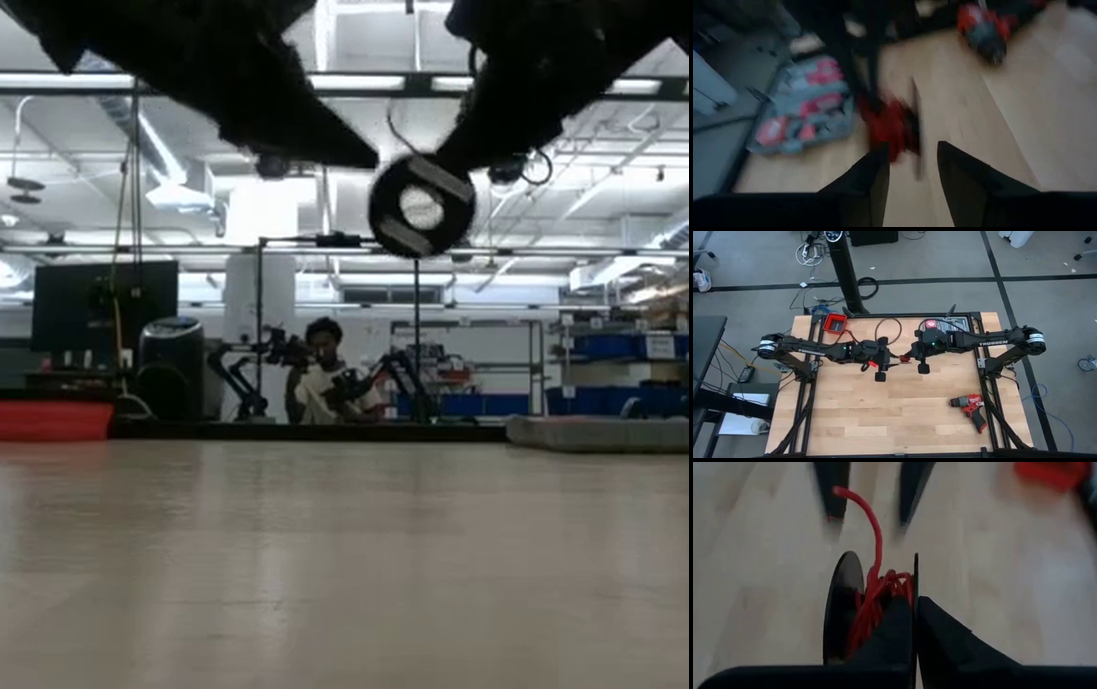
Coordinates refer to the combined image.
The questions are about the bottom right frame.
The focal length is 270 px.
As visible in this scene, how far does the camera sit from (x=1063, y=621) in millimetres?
334

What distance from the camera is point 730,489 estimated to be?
13.34 inches

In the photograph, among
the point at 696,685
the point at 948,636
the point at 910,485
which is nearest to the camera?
the point at 948,636

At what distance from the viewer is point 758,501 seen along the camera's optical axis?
0.337 metres

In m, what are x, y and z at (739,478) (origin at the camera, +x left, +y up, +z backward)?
(0.208, 0.130, -0.349)

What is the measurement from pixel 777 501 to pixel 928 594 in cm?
22.6

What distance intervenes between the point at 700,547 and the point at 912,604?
0.304 m

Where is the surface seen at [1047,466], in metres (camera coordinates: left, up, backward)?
(-0.236, 0.169, -0.416)

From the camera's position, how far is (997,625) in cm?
31.5

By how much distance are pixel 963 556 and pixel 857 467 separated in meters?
0.204

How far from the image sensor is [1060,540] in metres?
0.397

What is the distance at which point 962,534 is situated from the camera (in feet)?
1.216

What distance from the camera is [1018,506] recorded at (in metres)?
0.418

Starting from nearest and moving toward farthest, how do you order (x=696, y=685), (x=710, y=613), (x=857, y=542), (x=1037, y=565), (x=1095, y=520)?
(x=696, y=685)
(x=710, y=613)
(x=857, y=542)
(x=1037, y=565)
(x=1095, y=520)

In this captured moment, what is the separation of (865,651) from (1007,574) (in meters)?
0.326

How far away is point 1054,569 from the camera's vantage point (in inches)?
14.55

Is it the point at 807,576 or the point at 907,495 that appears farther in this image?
the point at 807,576

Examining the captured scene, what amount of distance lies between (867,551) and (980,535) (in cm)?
16.0

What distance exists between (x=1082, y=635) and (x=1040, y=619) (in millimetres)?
53

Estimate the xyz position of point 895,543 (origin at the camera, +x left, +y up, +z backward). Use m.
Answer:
(0.000, 0.041, -0.343)

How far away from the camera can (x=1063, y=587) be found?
0.359 m

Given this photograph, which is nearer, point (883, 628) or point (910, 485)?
point (883, 628)

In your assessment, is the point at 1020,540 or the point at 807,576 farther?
the point at 1020,540
